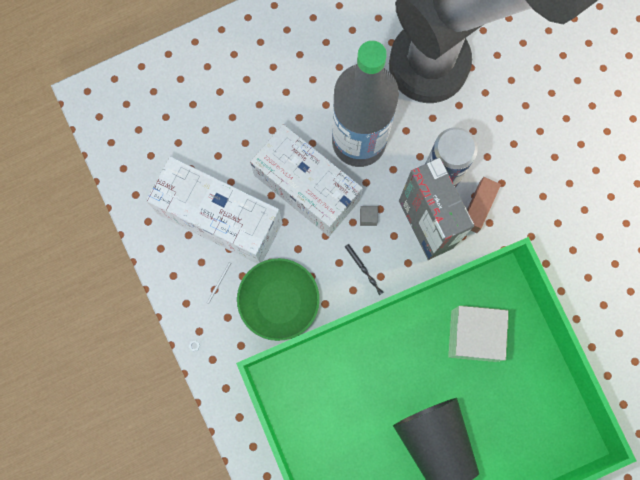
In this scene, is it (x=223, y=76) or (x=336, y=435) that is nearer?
(x=336, y=435)

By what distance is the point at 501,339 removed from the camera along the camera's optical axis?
3.410ft

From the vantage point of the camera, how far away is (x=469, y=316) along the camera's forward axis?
3.427 ft

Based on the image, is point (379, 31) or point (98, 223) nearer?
point (379, 31)

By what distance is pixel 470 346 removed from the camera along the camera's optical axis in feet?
3.405

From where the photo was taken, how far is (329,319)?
1109 millimetres

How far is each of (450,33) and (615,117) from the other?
0.335m

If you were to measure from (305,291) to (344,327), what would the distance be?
7.0 centimetres

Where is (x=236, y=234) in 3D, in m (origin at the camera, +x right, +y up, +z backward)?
(-0.104, 0.007, -1.037)

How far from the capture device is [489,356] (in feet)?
3.398

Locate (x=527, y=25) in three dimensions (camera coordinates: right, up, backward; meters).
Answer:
(0.295, 0.305, -1.184)

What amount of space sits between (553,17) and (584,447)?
1.986 feet

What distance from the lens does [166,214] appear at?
1.080 meters

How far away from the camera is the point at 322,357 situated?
1.097 meters

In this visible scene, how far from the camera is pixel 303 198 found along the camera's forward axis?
1.065 meters

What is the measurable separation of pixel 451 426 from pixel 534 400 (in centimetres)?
14.8
